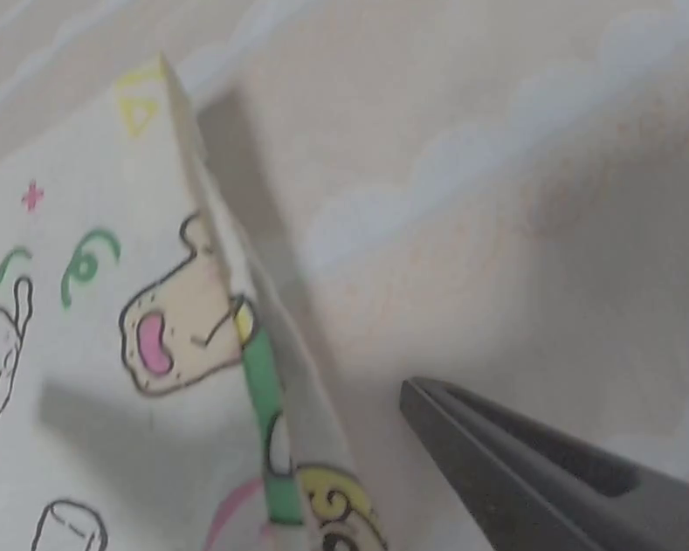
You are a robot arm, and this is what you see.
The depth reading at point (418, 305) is 106 mm.
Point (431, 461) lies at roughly 98 mm from the camera.
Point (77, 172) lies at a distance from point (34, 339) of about 43 mm.
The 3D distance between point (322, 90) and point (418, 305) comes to 64 mm.
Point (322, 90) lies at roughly 123 mm from the camera.
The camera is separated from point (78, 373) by 90 mm.
